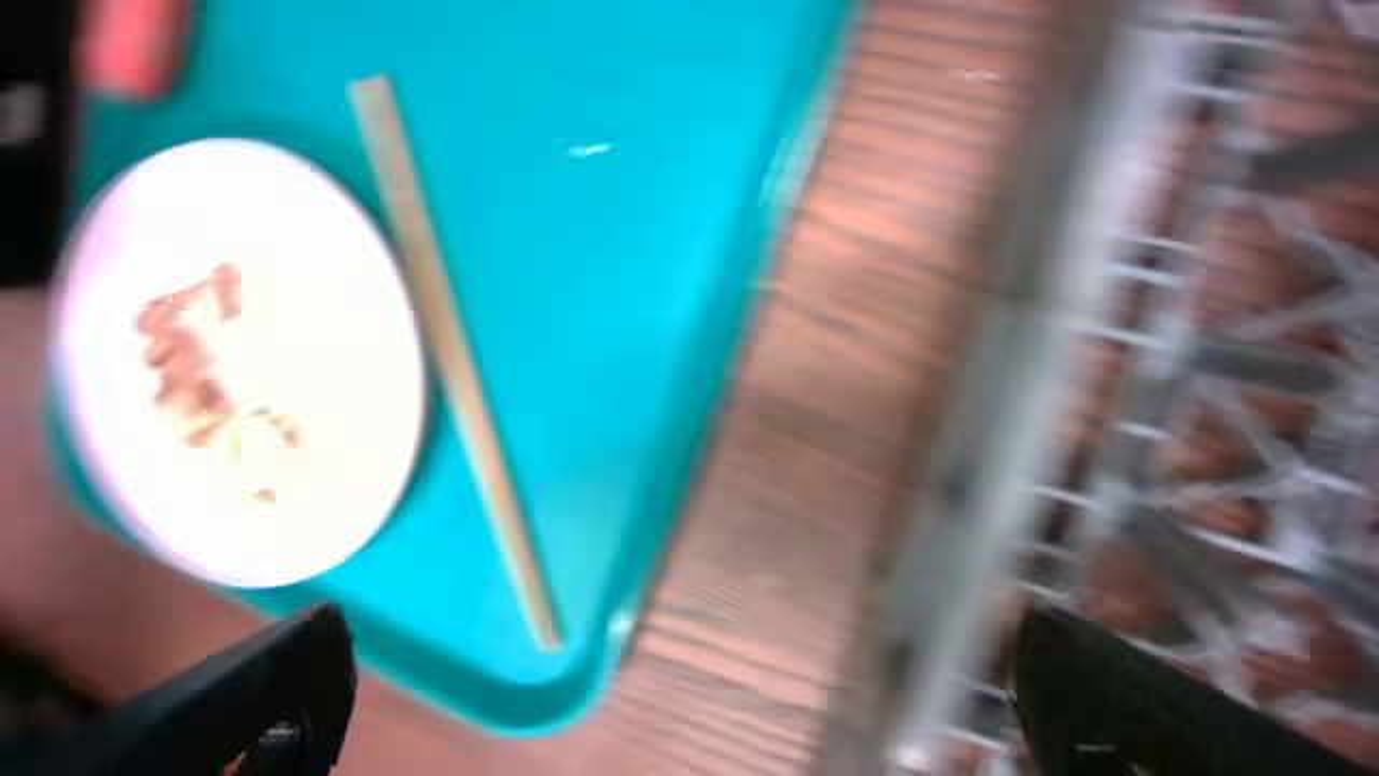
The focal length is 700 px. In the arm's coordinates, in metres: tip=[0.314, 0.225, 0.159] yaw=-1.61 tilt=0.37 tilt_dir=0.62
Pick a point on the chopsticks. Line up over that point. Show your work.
Chopsticks: at (451, 354)
Where the gripper would land: (791, 419)
Error right in the picture ≈ -0.135 m
Error up in the picture ≈ 0.021 m
Picture right, in the arm's axes = (cos(yaw), sin(yaw)) = (cos(-1.61), sin(-1.61)) = (-0.039, -0.999)
Picture up, in the arm's axes = (-sin(yaw), cos(yaw)) = (0.999, -0.039)
Move = error right × picture right + error up × picture up = -0.135 × (-0.039, -0.999) + 0.021 × (0.999, -0.039) = (0.026, 0.134) m
Target = tip + move = (0.314, 0.225) + (0.026, 0.134) = (0.340, 0.359) m
Distance to move = √(0.026² + 0.134²) = 0.136 m
Lined up already (within 0.02 m)? 0.136 ≥ 0.02, so no
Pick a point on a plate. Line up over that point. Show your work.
Plate: at (238, 354)
Where the gripper would land: (791, 419)
Error right in the picture ≈ -0.231 m
Error up in the picture ≈ 0.019 m
Picture right, in the arm's axes = (cos(yaw), sin(yaw)) = (cos(-1.61), sin(-1.61)) = (-0.039, -0.999)
Picture up, in the arm's axes = (-sin(yaw), cos(yaw)) = (0.999, -0.039)
Move = error right × picture right + error up × picture up = -0.231 × (-0.039, -0.999) + 0.019 × (0.999, -0.039) = (0.028, 0.230) m
Target = tip + move = (0.314, 0.225) + (0.028, 0.230) = (0.342, 0.455) m
Distance to move = √(0.028² + 0.230²) = 0.232 m
Lined up already (within 0.02 m)? 0.232 ≥ 0.02, so no
